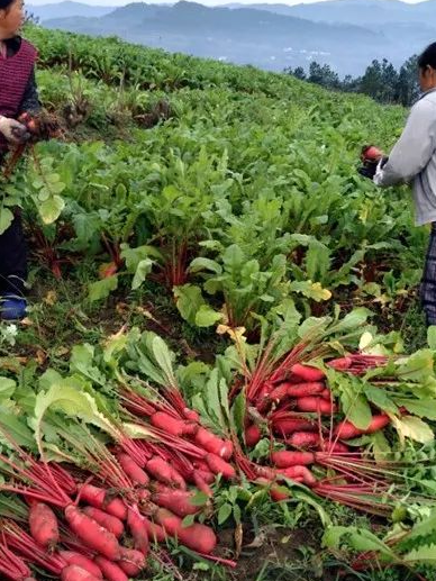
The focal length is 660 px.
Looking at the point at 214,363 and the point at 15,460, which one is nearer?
the point at 15,460

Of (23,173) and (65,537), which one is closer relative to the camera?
(65,537)

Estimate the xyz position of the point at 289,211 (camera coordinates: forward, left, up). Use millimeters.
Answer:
(5051, -546, 605)

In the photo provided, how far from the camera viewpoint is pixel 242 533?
272 cm

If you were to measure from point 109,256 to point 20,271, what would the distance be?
675 millimetres

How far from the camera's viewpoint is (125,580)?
238 cm

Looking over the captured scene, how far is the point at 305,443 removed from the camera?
124 inches

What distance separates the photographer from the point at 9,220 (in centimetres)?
377

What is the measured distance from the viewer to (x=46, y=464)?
103 inches

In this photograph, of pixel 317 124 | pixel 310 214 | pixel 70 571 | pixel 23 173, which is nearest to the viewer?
pixel 70 571

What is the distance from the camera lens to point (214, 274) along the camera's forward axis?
438 centimetres

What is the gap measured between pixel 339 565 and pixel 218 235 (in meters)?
2.44

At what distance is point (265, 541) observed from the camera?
270 centimetres

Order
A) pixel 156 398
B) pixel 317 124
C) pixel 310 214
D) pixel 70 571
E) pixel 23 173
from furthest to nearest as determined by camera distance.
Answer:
pixel 317 124 → pixel 310 214 → pixel 23 173 → pixel 156 398 → pixel 70 571

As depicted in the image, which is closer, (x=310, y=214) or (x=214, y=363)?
(x=214, y=363)

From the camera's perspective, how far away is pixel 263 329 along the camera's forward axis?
11.7 feet

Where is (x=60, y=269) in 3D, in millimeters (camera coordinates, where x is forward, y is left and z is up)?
(4669, 1134, 154)

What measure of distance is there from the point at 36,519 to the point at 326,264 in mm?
2755

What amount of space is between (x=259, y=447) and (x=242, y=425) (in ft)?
0.50

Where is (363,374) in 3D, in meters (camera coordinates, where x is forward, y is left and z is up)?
(3.35, -0.73, -0.42)

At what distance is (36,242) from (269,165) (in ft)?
7.82

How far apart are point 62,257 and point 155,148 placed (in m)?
1.86

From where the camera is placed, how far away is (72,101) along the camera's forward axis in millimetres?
8056
